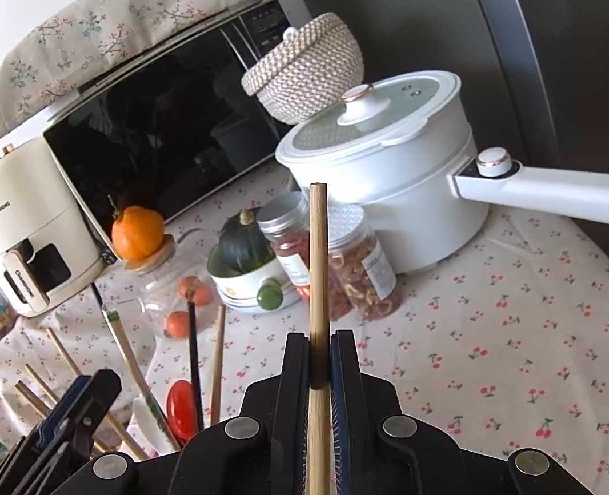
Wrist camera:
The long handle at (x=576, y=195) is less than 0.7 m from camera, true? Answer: Yes
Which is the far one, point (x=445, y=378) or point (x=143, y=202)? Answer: Point (x=143, y=202)
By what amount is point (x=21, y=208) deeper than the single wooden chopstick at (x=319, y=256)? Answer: About 0.50 m
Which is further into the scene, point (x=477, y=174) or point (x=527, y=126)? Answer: Point (x=527, y=126)
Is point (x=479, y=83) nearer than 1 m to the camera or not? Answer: Yes
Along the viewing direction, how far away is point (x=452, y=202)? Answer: About 0.45 m
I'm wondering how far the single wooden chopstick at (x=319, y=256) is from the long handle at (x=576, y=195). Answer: About 0.30 m
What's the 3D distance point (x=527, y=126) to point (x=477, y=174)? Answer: About 0.27 m
